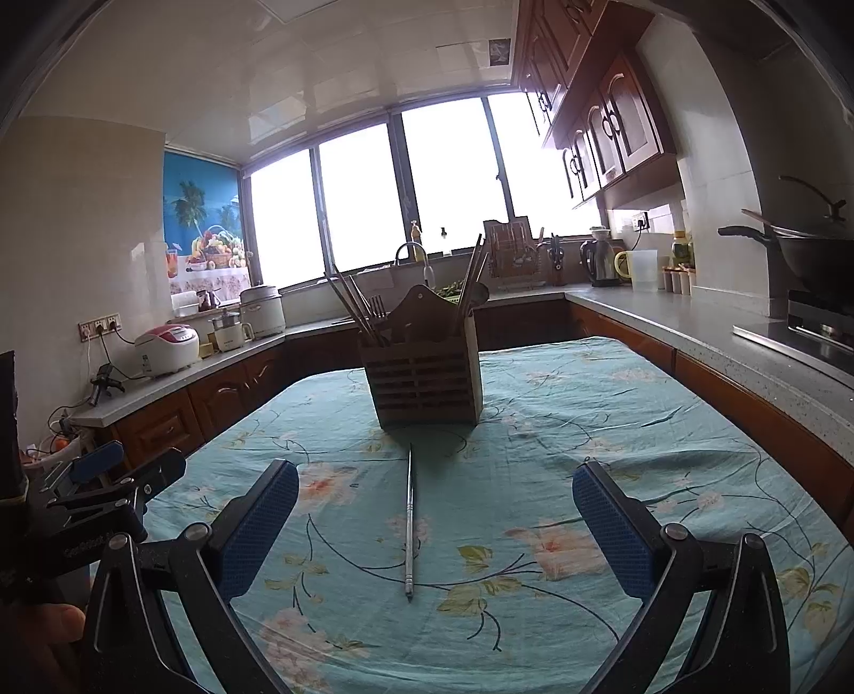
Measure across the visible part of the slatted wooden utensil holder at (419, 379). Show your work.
True span ≈ 17.6 cm
Opposite edges: (412, 288), (425, 422)
Apparent span = √((425 - 412)² + (422 - 288)²) = 135 px
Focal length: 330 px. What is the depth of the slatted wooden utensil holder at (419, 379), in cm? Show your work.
Distance from the camera = focal length × true span / apparent span = 330 × 17.6 / 135 = 43.0 cm
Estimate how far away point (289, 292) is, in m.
2.00
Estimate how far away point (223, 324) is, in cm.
135.2
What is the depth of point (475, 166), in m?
1.79
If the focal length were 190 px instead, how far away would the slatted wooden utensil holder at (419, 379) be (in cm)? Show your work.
Distance from the camera = focal length × true span / apparent span = 190 × 17.6 / 135 = 24.8 cm
